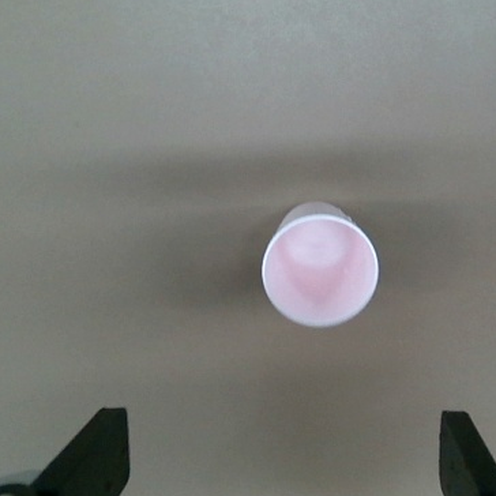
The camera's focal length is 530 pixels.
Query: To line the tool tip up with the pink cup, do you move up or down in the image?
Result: Up.
